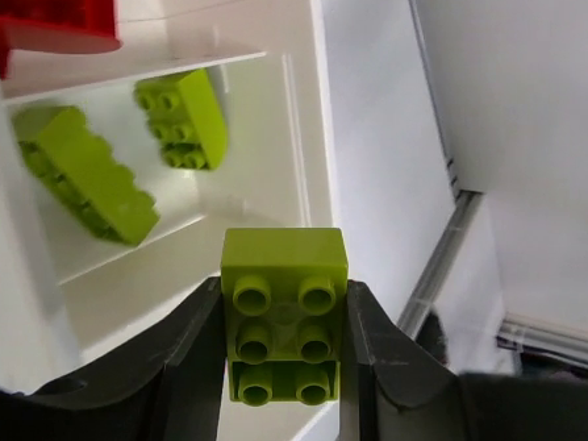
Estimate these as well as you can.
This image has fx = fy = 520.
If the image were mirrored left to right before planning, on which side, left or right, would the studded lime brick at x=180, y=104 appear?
Right

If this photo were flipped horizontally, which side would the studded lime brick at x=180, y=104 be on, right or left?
Right

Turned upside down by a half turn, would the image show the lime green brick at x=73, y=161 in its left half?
No

